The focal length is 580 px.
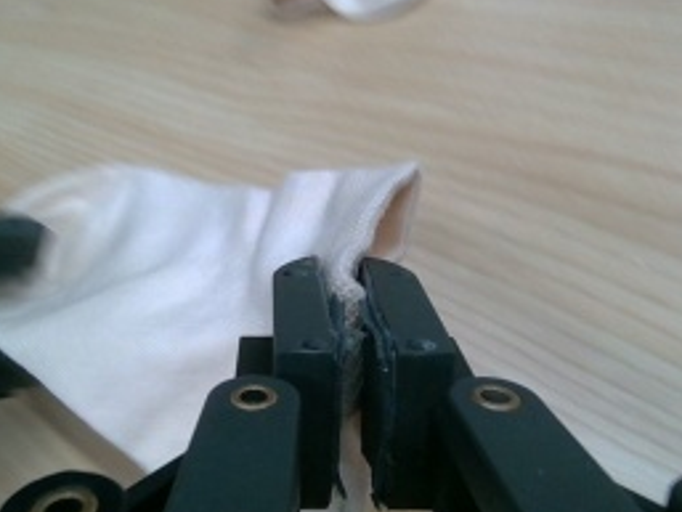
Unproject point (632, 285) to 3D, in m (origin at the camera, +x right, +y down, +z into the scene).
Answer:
(0.076, 0.008, 0.158)

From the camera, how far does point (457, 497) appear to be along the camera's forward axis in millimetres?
71

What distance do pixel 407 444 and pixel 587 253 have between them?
0.356ft

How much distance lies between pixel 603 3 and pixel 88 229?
202 millimetres

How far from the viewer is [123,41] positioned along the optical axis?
28.4 centimetres

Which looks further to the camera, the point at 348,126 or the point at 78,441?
the point at 348,126

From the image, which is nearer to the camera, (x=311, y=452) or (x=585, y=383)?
(x=311, y=452)

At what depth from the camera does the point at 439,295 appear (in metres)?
0.167

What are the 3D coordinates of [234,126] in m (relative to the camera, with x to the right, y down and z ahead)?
(-0.042, -0.051, 0.228)

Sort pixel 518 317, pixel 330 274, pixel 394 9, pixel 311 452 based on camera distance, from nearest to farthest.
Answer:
pixel 311 452 < pixel 330 274 < pixel 518 317 < pixel 394 9

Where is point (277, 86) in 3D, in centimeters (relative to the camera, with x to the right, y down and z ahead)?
(-2.6, -6.9, 23.6)

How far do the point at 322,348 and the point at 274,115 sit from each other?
166mm

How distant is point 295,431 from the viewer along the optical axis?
0.211ft

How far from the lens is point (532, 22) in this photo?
22.5cm

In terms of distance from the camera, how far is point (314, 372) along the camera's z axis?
0.251 ft

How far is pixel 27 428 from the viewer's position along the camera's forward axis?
0.168 m

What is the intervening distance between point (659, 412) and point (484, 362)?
4.0 cm

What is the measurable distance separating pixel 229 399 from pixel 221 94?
19.6 cm

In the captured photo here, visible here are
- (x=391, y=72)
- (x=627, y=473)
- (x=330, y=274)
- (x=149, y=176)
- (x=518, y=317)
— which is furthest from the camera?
(x=391, y=72)

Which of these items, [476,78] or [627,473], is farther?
[476,78]

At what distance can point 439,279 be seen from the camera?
0.170 m

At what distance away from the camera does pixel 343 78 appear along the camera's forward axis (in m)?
0.230

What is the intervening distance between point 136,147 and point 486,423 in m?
0.205
